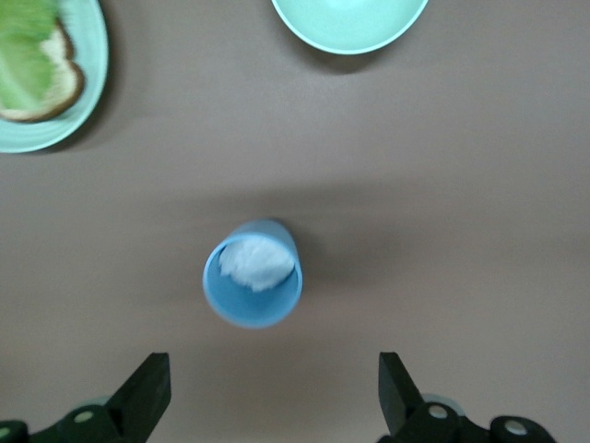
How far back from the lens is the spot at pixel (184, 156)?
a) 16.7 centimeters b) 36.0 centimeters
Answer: b) 36.0 centimeters
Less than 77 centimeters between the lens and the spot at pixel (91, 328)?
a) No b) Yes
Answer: b) Yes
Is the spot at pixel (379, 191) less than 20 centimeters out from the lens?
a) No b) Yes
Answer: a) No
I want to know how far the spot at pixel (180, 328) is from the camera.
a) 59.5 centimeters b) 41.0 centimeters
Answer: b) 41.0 centimeters
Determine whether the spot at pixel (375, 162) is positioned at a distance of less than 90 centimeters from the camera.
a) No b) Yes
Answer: b) Yes
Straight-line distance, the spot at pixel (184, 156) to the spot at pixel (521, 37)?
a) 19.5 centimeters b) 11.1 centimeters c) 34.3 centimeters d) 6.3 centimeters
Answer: c) 34.3 centimeters
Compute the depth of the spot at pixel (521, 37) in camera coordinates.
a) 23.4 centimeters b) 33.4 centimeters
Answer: b) 33.4 centimeters
